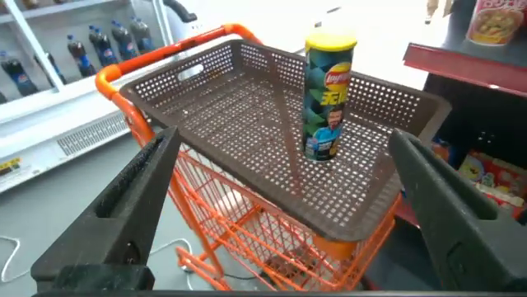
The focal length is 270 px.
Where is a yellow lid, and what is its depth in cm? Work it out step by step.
Pixel: (326, 40)
Edge pixels: (306, 38), (357, 41)
Size in pixels = sqrt((357 - 306)^2 + (41 - 38)^2) = 51 px
Real size ≈ 6.0 cm
Depth = focal length * real size / size in pixels = 270 * 6.0 / 51 = 31.8 cm
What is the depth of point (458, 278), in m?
0.08
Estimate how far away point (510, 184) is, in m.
0.68
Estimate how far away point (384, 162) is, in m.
0.46
